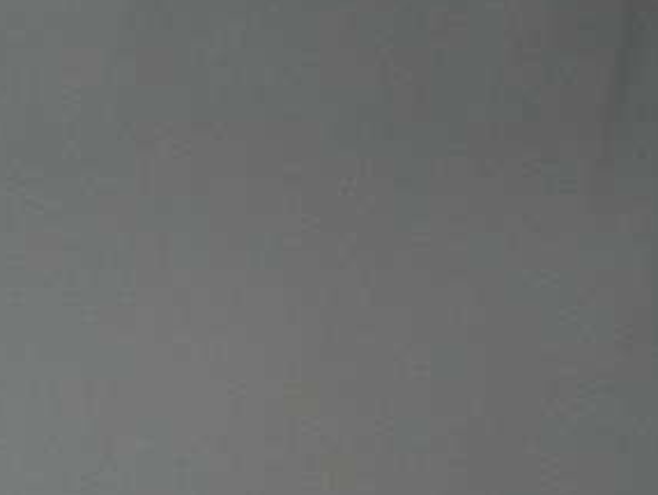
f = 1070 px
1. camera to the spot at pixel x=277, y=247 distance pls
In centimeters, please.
32.7cm.
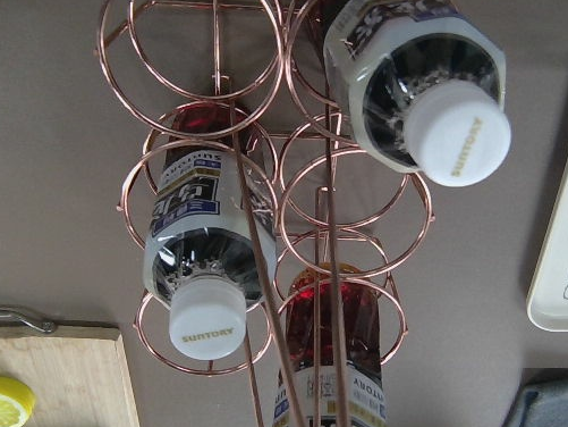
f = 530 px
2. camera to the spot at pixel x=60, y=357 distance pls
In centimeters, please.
49.1cm.
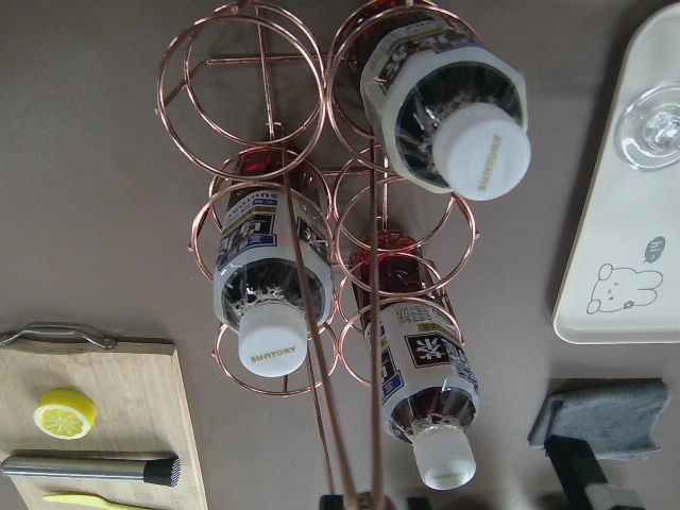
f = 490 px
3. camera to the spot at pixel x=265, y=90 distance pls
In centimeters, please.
36.3cm.
